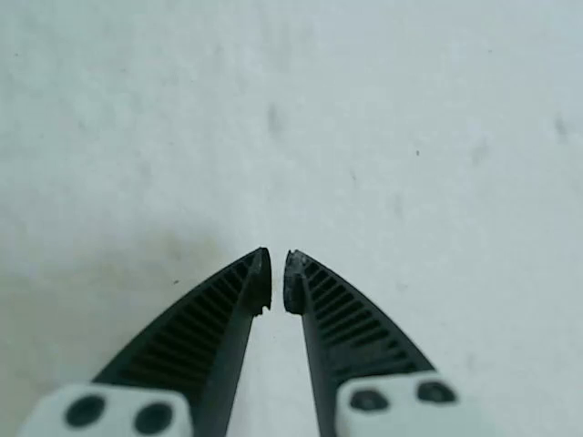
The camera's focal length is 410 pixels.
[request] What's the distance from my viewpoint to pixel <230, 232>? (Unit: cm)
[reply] 15.0 centimetres
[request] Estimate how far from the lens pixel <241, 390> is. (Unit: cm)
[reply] 14.3 centimetres
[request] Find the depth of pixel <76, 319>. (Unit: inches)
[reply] 5.1 inches
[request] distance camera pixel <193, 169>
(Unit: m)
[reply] 0.149 metres
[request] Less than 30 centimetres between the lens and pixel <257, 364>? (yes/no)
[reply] Yes
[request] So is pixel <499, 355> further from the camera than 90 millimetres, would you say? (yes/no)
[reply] Yes
